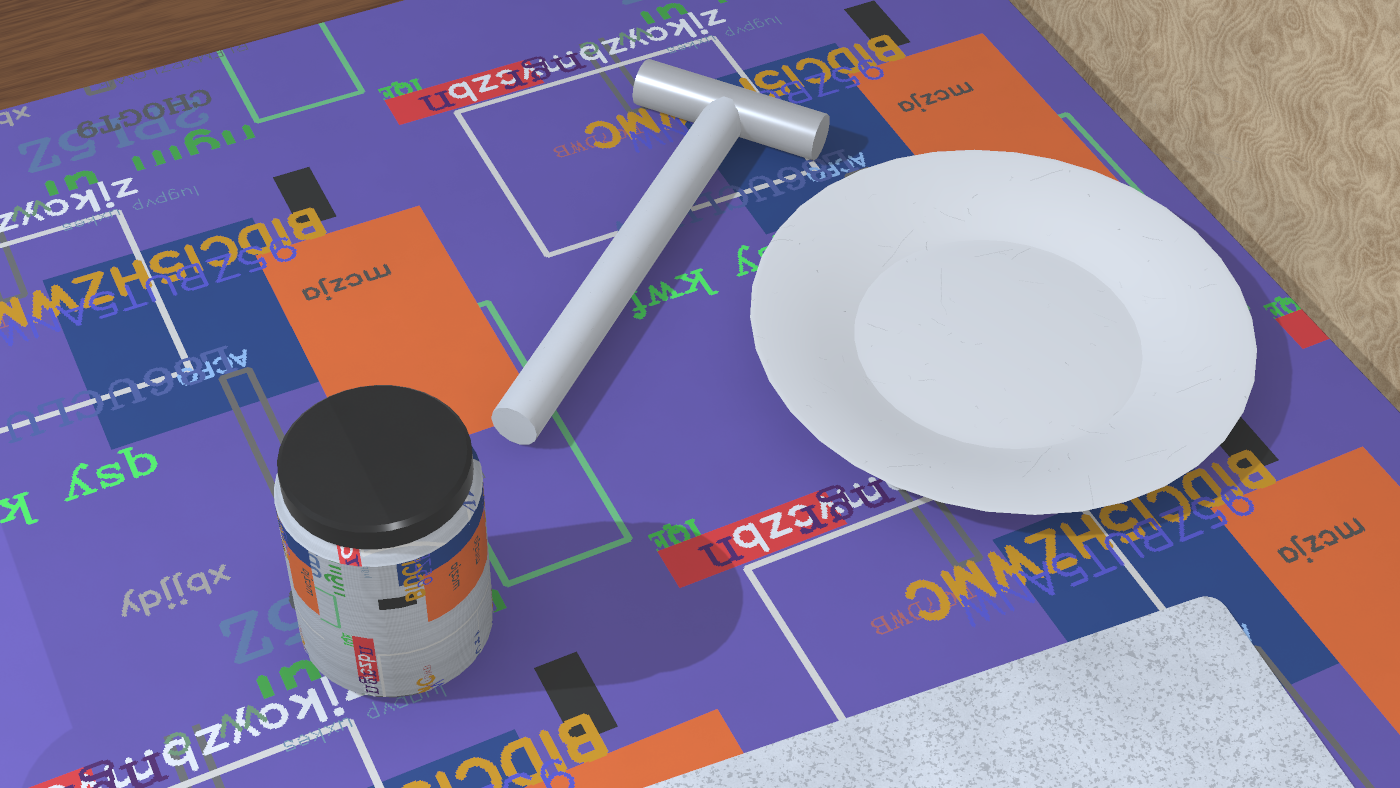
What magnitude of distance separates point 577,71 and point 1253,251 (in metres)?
0.40

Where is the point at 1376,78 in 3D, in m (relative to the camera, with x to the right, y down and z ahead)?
(0.338, -0.157, 1.045)

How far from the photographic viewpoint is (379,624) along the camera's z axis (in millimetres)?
883

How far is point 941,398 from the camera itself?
1054 mm

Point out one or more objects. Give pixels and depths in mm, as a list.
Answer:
- jar (385, 540): 848 mm
- hammer (651, 224): 1104 mm

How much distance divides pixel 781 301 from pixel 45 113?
441mm

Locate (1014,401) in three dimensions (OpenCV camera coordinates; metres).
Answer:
(0.158, 0.004, 1.054)

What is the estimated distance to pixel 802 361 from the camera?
1055 mm

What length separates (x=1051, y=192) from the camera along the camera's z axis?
114.4 cm

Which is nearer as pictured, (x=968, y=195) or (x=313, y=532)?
(x=313, y=532)

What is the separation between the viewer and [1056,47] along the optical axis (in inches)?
51.58

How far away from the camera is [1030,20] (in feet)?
4.36

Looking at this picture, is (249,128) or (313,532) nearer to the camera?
(313,532)

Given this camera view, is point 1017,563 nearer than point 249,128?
Yes

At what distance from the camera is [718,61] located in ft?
4.05

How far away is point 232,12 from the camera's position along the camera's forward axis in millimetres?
2756

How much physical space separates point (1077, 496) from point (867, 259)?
192mm

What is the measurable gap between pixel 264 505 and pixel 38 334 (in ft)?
0.56
